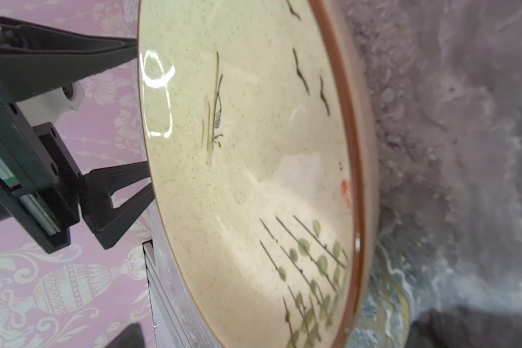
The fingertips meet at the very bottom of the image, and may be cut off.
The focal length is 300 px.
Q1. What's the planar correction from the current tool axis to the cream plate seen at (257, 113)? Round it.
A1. 1 cm to the left; 5 cm up.

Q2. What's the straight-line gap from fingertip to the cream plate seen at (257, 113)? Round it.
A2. 8 cm.

